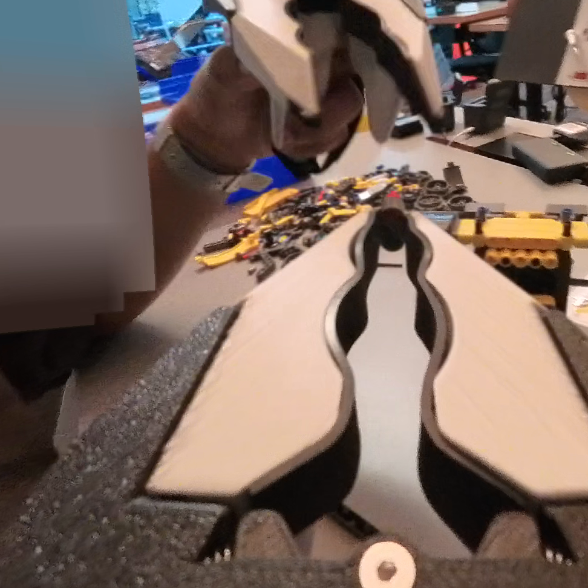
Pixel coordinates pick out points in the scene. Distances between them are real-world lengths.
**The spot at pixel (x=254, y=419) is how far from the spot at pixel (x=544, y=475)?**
Roughly 42 millimetres.

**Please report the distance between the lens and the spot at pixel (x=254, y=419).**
Roughly 78 millimetres.

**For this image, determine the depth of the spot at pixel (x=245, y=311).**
Roughly 99 millimetres.

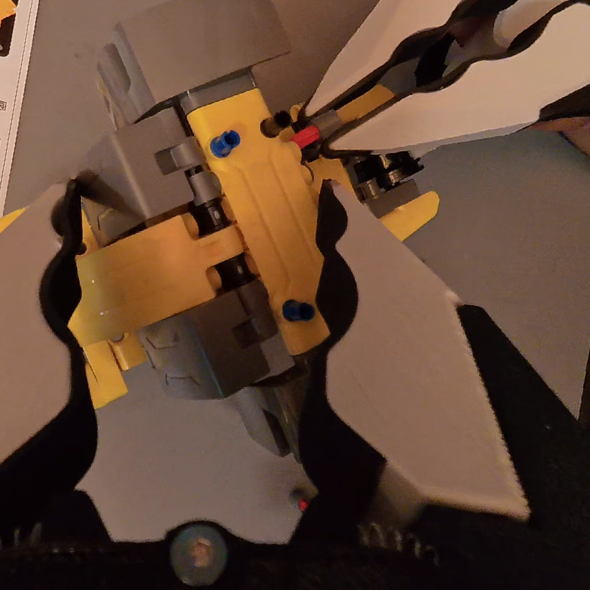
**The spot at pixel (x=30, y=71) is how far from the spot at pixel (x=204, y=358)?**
Roughly 181 millimetres.

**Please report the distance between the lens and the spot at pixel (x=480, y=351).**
Roughly 90 millimetres.

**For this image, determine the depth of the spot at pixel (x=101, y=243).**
Roughly 147 millimetres.

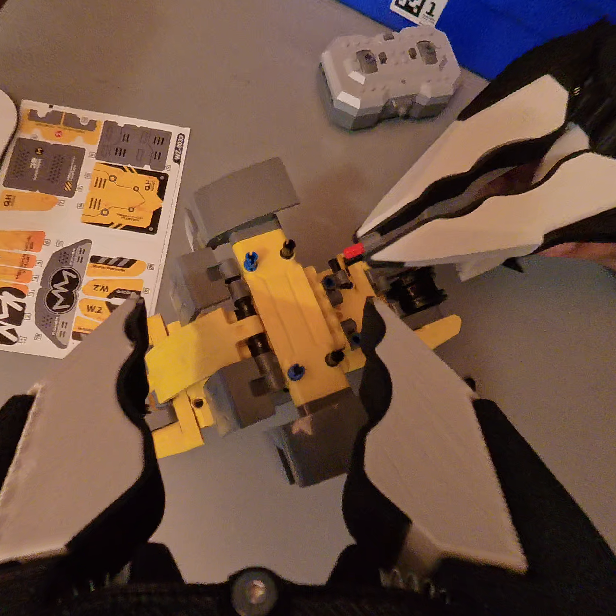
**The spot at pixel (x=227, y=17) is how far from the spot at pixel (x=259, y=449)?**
Roughly 353 millimetres.

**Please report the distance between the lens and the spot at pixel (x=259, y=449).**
Roughly 255 millimetres.

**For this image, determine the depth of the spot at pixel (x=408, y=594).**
Roughly 51 millimetres.

